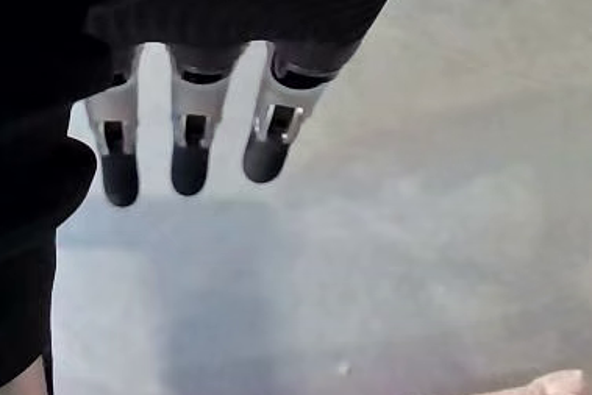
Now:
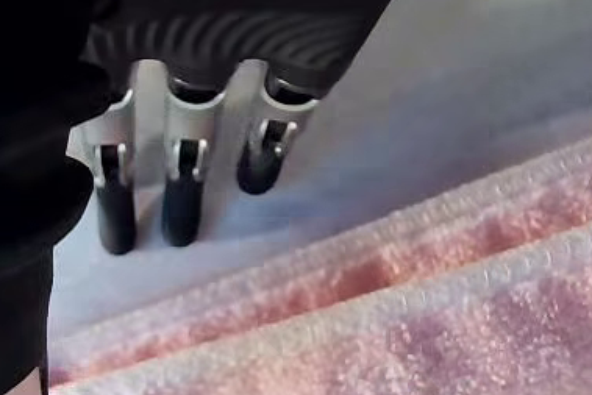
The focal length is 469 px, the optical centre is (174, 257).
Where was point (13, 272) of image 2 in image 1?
on the gripper
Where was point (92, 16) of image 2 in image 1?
on the gripper
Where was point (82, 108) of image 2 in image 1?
on the gripper
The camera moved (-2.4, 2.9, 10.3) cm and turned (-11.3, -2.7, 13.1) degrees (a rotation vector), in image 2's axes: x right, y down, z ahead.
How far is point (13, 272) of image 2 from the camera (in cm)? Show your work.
Match in image 1: it moves with the camera, so can't triangulate
Depth ≈ 6.6 cm
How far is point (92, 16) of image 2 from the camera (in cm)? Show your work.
Match in image 1: it moves with the camera, so can't triangulate
Depth ≈ 6.2 cm
